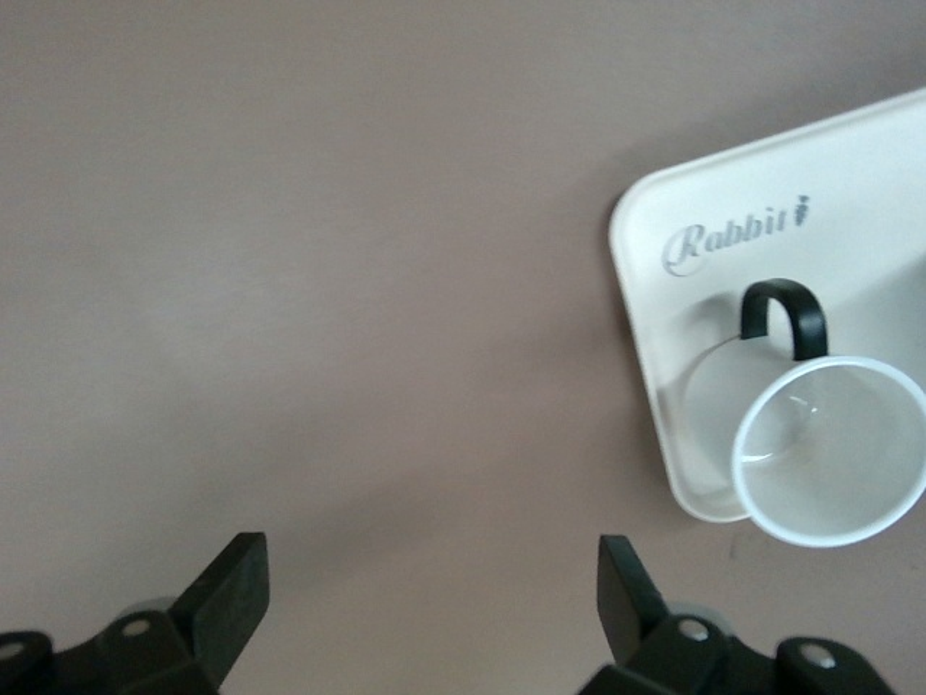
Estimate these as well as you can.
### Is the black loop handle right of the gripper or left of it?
right

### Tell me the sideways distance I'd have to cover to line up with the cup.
right 0.224 meters

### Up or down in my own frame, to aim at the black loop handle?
up

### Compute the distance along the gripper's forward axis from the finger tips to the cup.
0.179 meters

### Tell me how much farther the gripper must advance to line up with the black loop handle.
0.108 meters

